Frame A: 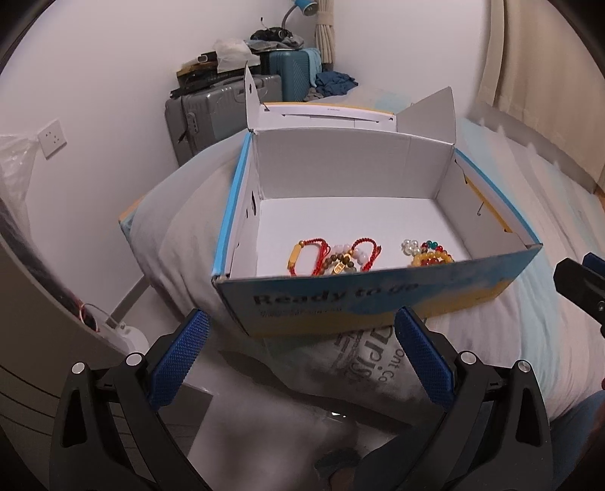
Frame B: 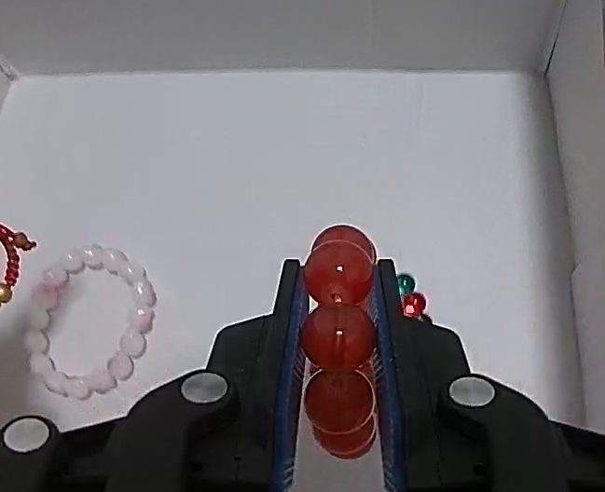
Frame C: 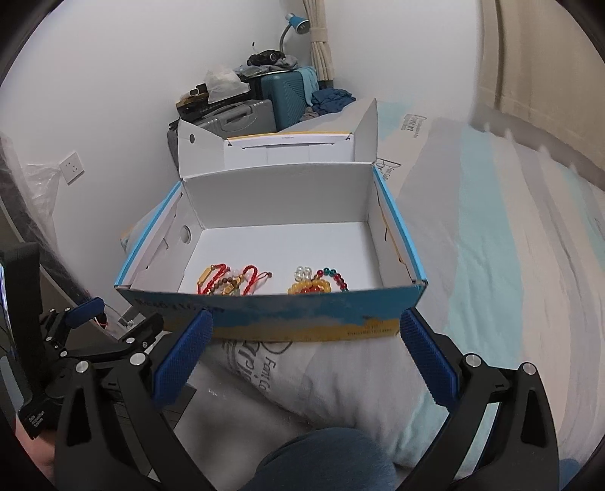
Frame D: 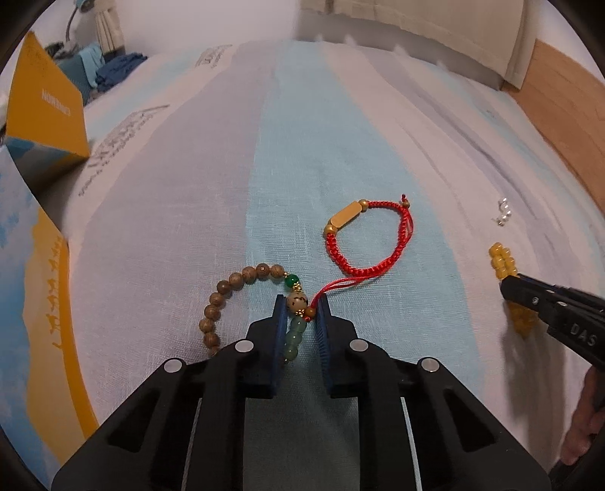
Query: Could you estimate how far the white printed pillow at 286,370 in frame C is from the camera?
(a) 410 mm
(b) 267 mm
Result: (b) 267 mm
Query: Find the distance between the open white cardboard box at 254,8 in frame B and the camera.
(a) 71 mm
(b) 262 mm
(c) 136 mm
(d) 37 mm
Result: (b) 262 mm
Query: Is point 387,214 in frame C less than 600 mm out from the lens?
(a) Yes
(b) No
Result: (a) Yes
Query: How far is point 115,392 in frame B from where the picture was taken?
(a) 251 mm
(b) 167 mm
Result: (a) 251 mm
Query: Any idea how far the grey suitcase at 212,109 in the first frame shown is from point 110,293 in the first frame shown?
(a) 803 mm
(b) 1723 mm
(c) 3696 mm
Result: (a) 803 mm
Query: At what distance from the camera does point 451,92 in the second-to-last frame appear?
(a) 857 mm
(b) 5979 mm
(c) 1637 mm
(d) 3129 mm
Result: (a) 857 mm
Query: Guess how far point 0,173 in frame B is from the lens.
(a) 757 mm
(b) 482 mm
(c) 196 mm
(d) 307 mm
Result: (d) 307 mm
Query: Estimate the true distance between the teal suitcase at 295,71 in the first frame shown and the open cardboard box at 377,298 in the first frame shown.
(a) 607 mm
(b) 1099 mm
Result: (b) 1099 mm
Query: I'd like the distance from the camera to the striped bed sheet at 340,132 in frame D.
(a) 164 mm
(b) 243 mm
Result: (b) 243 mm
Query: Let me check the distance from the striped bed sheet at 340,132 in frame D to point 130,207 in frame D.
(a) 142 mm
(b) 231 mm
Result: (b) 231 mm
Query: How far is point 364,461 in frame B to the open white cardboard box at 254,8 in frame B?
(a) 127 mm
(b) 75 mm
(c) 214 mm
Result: (c) 214 mm
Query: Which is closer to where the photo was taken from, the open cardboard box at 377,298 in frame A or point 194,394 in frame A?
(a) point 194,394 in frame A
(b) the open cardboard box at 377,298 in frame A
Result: (b) the open cardboard box at 377,298 in frame A
